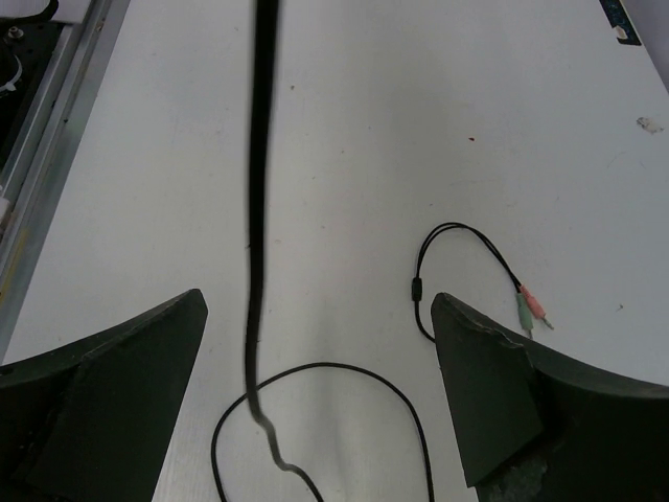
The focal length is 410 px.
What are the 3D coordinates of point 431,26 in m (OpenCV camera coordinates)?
(0.129, -0.308, 0.543)

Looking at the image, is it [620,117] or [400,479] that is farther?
[620,117]

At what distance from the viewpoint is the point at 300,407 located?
0.317 meters

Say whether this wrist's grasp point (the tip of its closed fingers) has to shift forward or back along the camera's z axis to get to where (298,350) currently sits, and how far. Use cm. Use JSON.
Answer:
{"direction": "forward", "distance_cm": 18.6}

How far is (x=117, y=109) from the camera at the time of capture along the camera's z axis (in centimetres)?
42.5

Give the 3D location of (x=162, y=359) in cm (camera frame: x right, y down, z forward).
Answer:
(-4.8, 2.8, 11.4)

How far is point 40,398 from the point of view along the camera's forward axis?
66mm

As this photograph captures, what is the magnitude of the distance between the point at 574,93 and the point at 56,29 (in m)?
0.627

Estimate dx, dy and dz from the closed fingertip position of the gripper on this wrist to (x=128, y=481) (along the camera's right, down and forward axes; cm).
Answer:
(-4.2, 3.6, -5.4)

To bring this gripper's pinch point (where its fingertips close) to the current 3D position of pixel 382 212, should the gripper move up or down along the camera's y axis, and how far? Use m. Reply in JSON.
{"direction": "up", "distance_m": 0.060}

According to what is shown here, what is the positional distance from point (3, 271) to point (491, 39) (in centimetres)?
61.3

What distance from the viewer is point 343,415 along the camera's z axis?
0.317 metres

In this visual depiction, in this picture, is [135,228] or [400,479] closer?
[400,479]

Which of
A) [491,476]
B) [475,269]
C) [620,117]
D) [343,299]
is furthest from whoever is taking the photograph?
[620,117]

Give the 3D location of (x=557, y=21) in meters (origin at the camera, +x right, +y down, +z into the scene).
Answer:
(0.319, -0.337, 0.579)

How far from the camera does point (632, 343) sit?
0.369 m

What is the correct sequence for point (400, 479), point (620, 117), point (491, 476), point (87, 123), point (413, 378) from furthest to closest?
point (620, 117), point (87, 123), point (413, 378), point (400, 479), point (491, 476)

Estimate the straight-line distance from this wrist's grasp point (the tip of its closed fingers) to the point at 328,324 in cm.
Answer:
20.3

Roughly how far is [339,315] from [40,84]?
40.2cm

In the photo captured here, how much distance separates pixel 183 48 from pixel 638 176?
545 mm

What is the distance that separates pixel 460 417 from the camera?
4.73 inches

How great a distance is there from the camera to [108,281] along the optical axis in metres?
0.344

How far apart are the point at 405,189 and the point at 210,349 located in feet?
0.791

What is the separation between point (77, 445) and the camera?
76 millimetres

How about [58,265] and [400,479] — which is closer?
[400,479]

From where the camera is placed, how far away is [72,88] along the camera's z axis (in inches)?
17.46

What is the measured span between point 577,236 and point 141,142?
45.4cm
